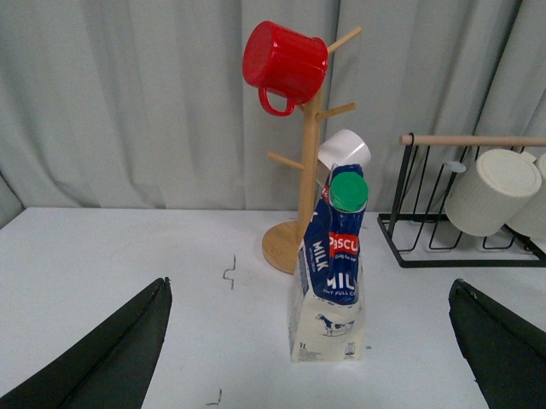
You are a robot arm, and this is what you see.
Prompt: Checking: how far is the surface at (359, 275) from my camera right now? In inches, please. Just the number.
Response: 11.6

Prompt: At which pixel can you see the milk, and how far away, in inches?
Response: (332, 282), 10.9 in

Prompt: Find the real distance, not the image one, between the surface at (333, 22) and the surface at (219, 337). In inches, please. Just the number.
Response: 16.3

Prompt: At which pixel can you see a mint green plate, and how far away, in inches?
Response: no mint green plate visible

